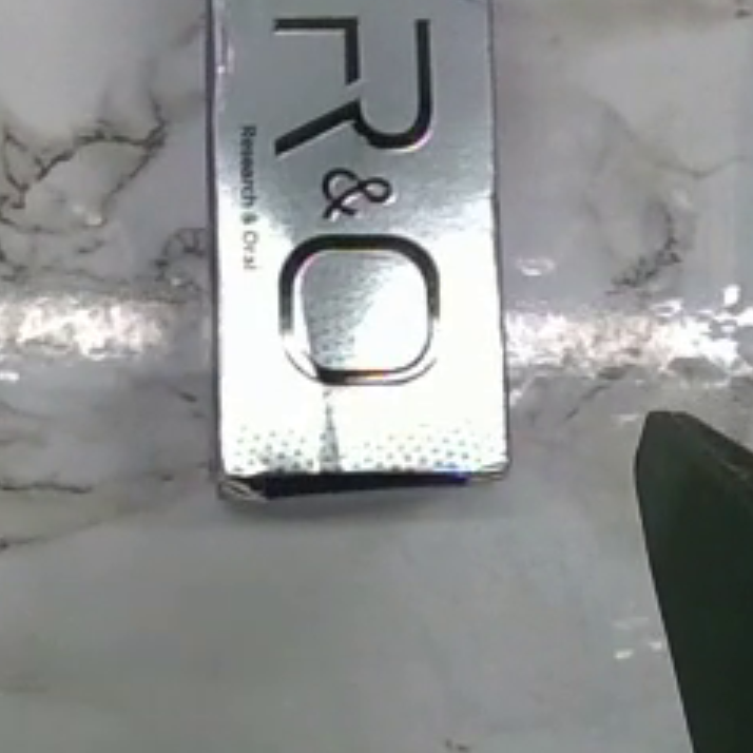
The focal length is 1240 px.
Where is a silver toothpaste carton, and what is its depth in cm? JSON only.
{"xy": [355, 264], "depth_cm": 19.4}
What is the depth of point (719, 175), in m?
0.250
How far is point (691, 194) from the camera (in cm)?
24.9
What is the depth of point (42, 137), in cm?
23.4
